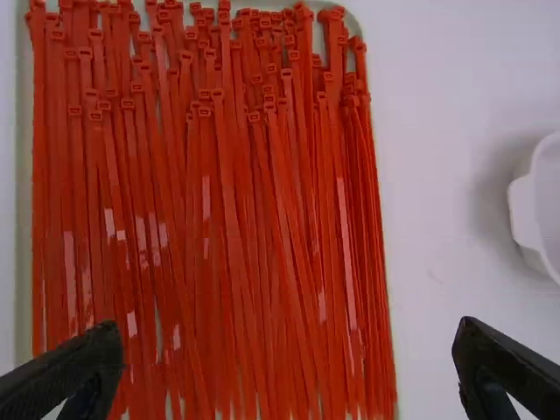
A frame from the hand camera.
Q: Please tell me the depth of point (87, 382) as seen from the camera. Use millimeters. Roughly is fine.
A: 80 mm.
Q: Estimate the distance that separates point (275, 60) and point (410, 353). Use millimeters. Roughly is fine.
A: 267 mm.
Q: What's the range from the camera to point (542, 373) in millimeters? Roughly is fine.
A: 64 mm.
